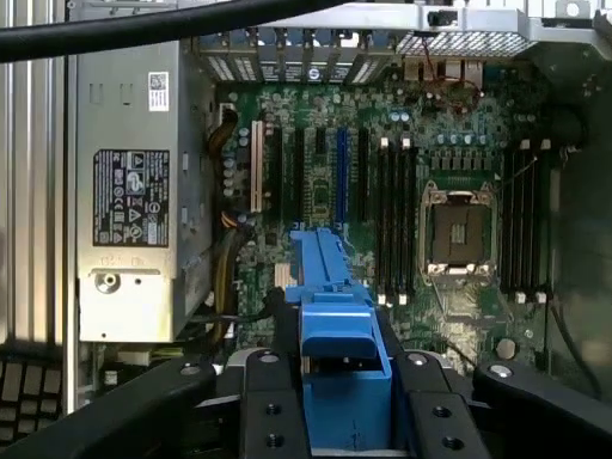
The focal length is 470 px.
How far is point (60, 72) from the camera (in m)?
0.475
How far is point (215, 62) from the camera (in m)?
0.381
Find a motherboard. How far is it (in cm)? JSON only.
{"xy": [391, 201], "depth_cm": 46.0}
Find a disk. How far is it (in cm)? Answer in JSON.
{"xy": [337, 337], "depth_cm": 11.0}
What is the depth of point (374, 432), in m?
0.108
